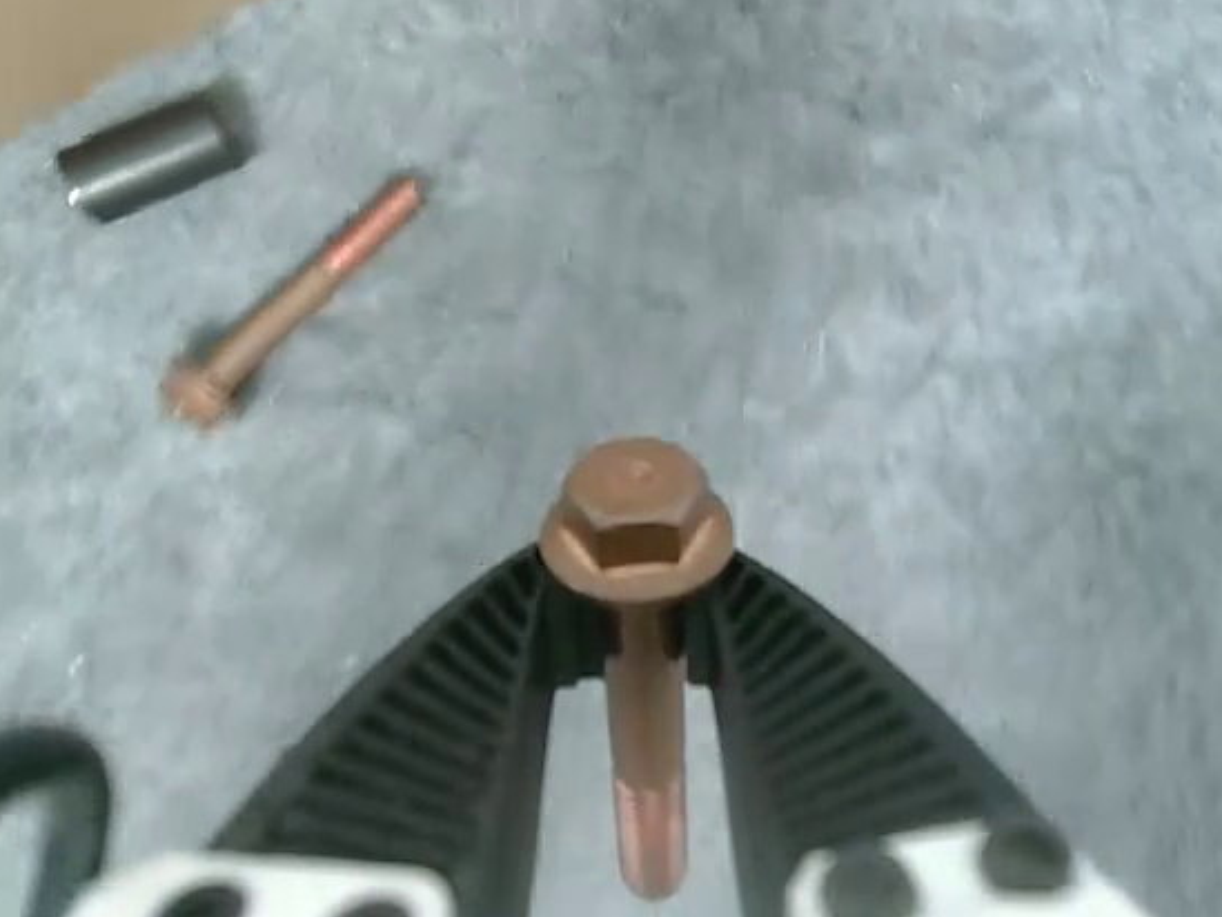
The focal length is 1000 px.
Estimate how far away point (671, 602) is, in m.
0.11
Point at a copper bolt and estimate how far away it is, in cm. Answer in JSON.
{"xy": [635, 622], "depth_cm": 11.4}
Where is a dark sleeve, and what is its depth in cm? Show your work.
Position in the image: (152, 154)
Edge pixels: (68, 192), (248, 114)
Apparent size = sqrt((248 - 68)^2 + (192 - 114)^2) = 196 px
Real size ≈ 4.2 cm
Depth = focal length * real size / apparent size = 1000 * 4.2 / 196 = 21.4 cm
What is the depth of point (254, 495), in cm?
24.1
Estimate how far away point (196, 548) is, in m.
0.24
